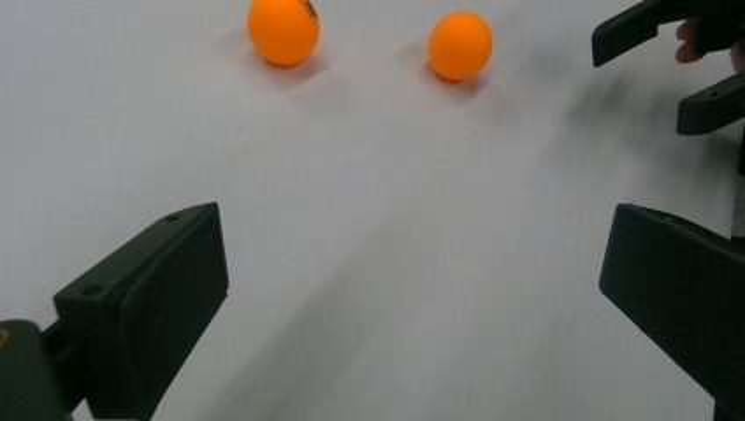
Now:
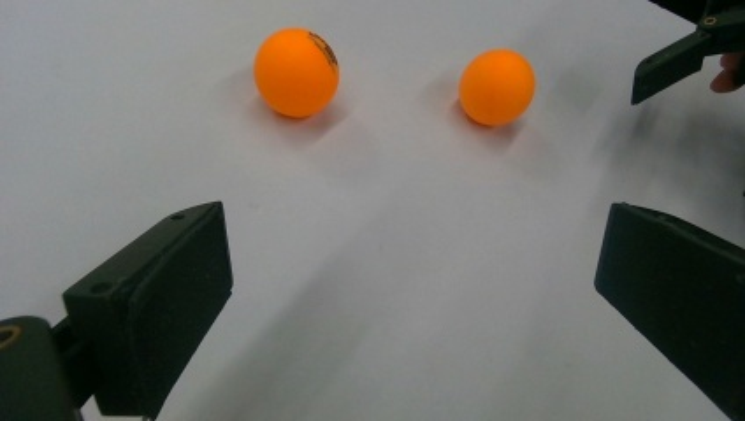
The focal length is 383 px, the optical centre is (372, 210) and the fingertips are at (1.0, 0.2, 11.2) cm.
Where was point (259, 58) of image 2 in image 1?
[251, 11]
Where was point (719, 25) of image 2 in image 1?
out of view
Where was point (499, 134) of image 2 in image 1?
[464, 89]
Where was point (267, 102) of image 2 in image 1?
[259, 50]
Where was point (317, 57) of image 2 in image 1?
[298, 9]
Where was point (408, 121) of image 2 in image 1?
[382, 74]
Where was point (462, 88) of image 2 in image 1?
[430, 46]
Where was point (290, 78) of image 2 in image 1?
[276, 26]
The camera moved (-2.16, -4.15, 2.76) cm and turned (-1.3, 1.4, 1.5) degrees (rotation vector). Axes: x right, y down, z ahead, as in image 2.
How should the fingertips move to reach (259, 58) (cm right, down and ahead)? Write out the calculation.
Match in image 1: (251, 11)
Lens distortion: small
Corrected for the turn = (251, 11) rotated by (1.3, -1.4, -1.5) degrees = (234, 2)
Disparity in y = 2 - 58 = -56 px
Pixels from centre = 2 - 210 = -208 px
Depth = (focal length × move down - pixels from centre × move ahead) / disparity = (383 × (-4.15) - (-208) × 2.76) / (-56) = (-1589.45 - (-574.08)) / (-56) = -1015.37 / (-56) = 18.1 cm
Right of the camera = (x - centre x) × depth / focal length = (259 - 372) × 18.1 / 383 = -5.3 cm
Down from the camera = (y - centre y) × depth / focal length = (58 - 210) × 18.1 / 383 = -7.2 cm
Offset = (right, down, depth) - fingertips = (-5.3, -7.2, 18.1) - (1.0, 0.2, 11.2) = (-6.3, -7.4, 6.9) cm
Would the fingertips close on that exact spot? no
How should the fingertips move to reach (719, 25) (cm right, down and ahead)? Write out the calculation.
Match in image 1: out of view, so can't triangulate
Estimated depth ≈ 19.5 cm
Right of the camera ≈ 17.8 cm
Down from the camera ≈ -9.5 cm
Offset = (right, down, depth) - fingertips = (17.8, -9.5, 19.5) - (1.0, 0.2, 11.2) = (16.8, -9.7, 8.3) cm
Would the fingertips close on that exact spot? no
